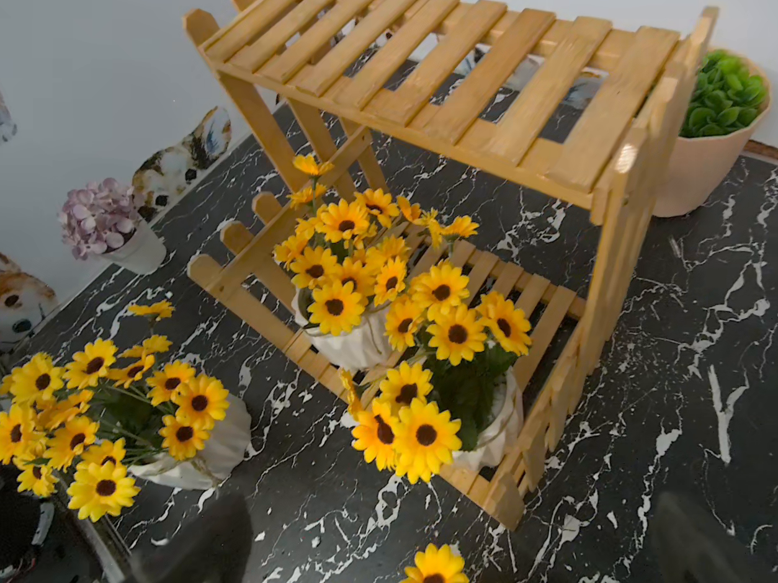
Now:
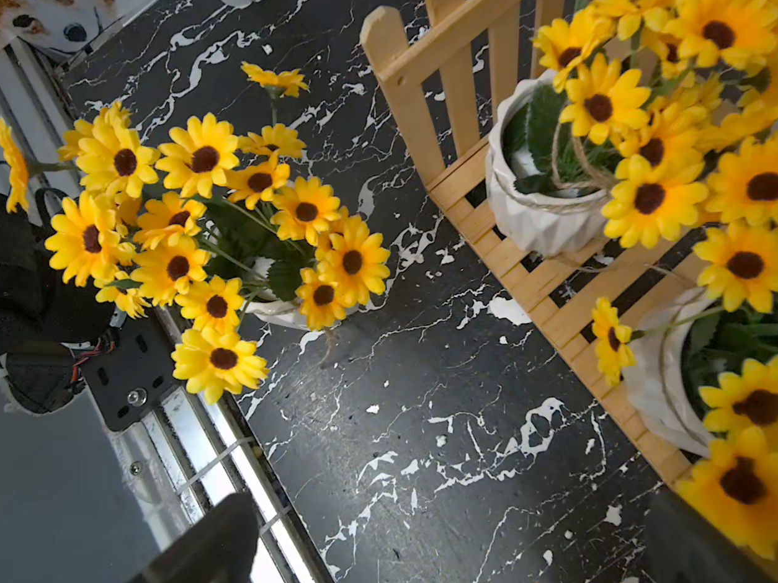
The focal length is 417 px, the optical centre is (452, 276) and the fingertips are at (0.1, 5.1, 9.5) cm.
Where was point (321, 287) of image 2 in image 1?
[182, 428]
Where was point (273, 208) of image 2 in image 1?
[148, 387]
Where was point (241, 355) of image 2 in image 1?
[119, 484]
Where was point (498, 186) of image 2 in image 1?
[305, 332]
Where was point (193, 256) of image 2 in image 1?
[87, 429]
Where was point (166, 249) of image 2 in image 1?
[68, 427]
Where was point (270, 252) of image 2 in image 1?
[154, 424]
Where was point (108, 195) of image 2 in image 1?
[29, 402]
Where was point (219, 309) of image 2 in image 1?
[107, 462]
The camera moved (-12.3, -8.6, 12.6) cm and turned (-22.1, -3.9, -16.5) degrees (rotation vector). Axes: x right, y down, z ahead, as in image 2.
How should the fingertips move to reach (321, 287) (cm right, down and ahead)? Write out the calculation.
Match in image 1: (182, 428)
Lens distortion: small
With the camera's turn undone = (182, 428) rotated by (22.1, 3.9, 16.5) degrees = (220, 188)
Disparity in x = 220 - 321 = -101 px
Pixels from centre = 220 - 452 = -232 px
Depth = (focal length × move right - pixels from centre × move ahead) / disparity = (417 × (-12.3) - (-232) × 12.6) / (-101) = (-5129.1 - (-2923.2)) / (-101) = -2205.9 / (-101) = 21.8 cm
Right of the camera = (x - centre x) × depth / focal length = (321 - 452) × 21.8 / 417 = -6.8 cm
Down from the camera = (y - centre y) × depth / focal length = (287 - 276) × 21.8 / 417 = 0.6 cm
Offset = (right, down, depth) - fingertips = (-6.8, 0.6, 21.8) - (0.1, 5.1, 9.5) = (-6.9, -4.5, 12.3) cm
Would closing now pinch that exact spot? no
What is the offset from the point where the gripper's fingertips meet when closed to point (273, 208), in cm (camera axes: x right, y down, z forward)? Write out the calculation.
Match in image 1: (148, 387)
Lens distortion: small
With the camera's turn undone = (148, 387) rotated by (22.1, 3.9, 16.5) degrees = (191, 140)
Disparity in x = 191 - 273 = -82 px
Pixels from centre = 191 - 452 = -261 px
Depth = (focal length × move right - pixels from centre × move ahead) / disparity = (417 × (-12.3) - (-261) × 12.6) / (-82) = (-5129.1 - (-3288.6)) / (-82) = -1840.5 / (-82) = 22.4 cm
Right of the camera ≈ -9.6 cm
Down from the camera ≈ -3.4 cm
Offset = (right, down, depth) - fingertips = (-9.6, -3.4, 22.4) - (0.1, 5.1, 9.5) = (-9.7, -8.5, 12.9) cm
Would closing now pinch that exact spot? no
